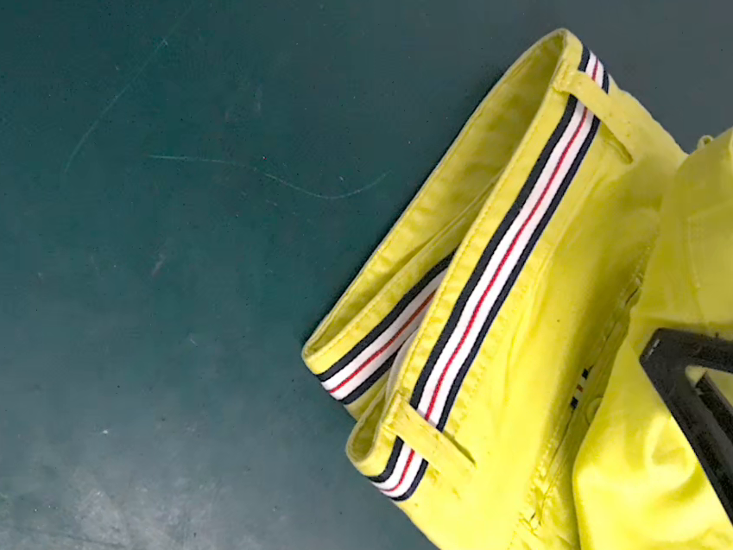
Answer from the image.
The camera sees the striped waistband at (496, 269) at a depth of 25.1 centimeters.
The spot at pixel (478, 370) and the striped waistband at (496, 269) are 4.1 centimeters apart.
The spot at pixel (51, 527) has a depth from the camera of 22.1 centimeters.
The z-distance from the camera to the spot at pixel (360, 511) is 26.6 centimeters.
